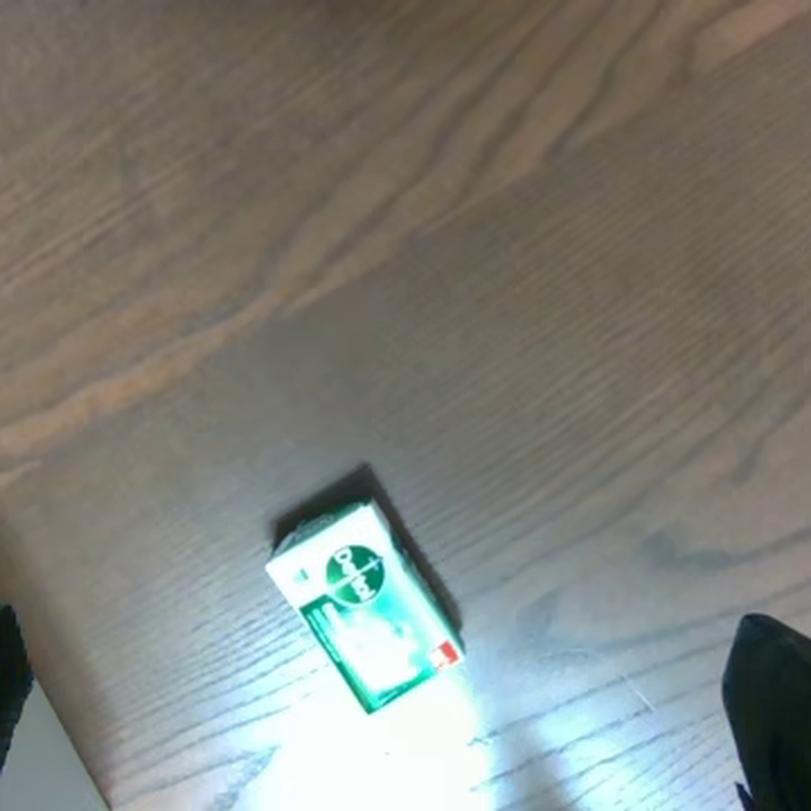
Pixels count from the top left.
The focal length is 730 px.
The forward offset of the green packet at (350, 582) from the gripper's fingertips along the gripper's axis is 0.193 meters.
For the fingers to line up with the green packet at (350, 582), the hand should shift 0.008 meters left.
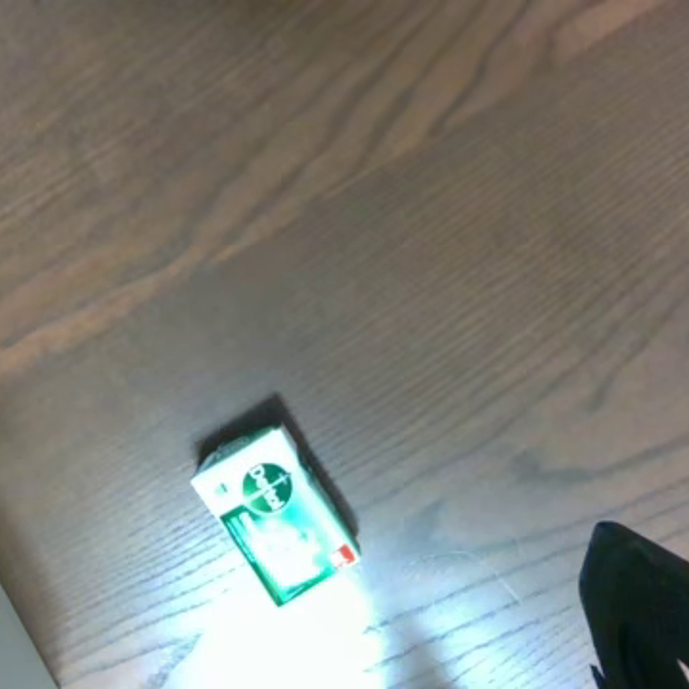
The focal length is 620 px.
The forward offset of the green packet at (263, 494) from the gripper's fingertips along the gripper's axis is 0.193 meters.
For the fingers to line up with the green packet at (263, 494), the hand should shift 0.008 meters left.
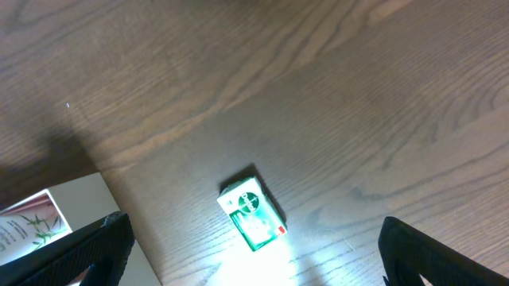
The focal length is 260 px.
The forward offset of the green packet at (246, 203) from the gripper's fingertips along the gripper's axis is 0.193 meters.
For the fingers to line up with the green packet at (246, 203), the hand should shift 0.008 meters left.
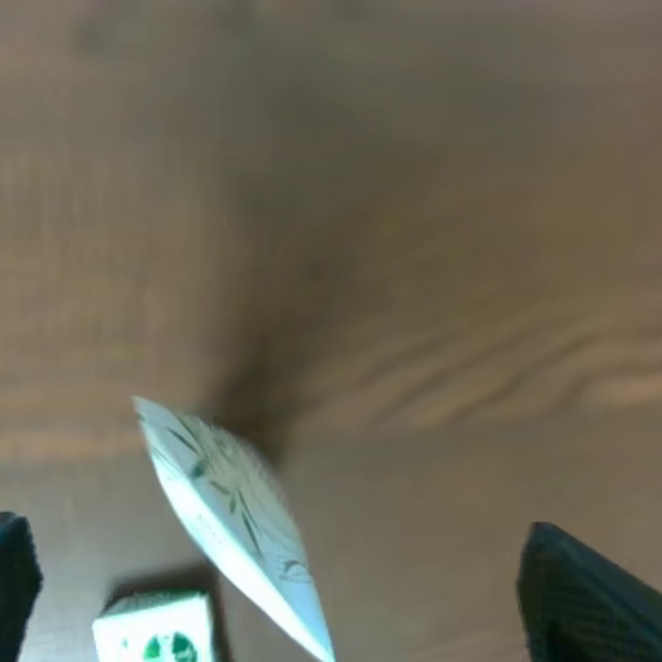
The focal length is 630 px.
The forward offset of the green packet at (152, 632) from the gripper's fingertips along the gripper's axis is 0.147 meters.
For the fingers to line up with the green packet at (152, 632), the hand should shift 0.058 meters left.
